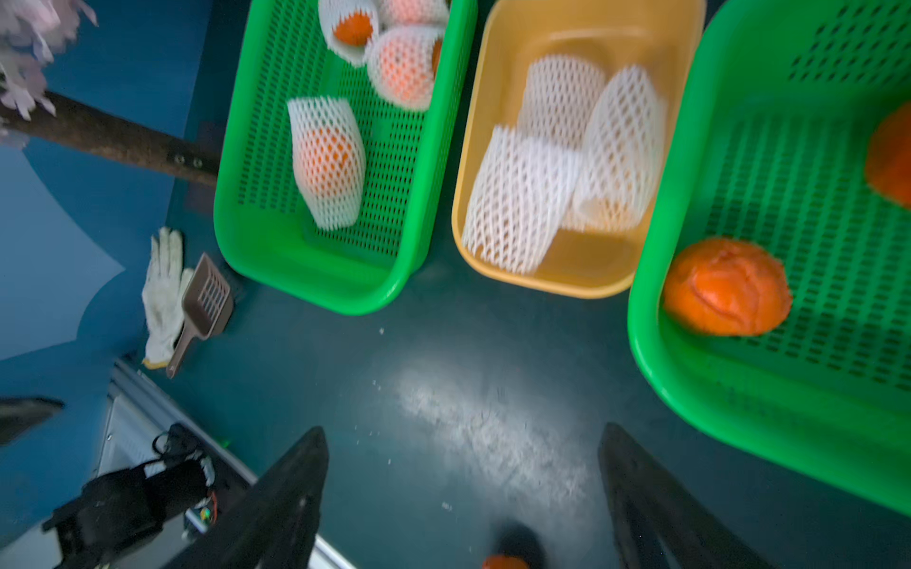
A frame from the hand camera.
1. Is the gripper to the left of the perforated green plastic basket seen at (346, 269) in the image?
no
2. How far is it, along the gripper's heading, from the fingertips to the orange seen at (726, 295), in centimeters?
around 11.5 cm
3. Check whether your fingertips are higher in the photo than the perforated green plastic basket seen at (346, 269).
no
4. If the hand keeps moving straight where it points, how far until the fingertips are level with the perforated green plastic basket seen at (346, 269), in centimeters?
around 25.9 cm
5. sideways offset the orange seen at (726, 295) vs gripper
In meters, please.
right: 0.171 m
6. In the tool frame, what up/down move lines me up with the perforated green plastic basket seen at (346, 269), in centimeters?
down: 7.5 cm
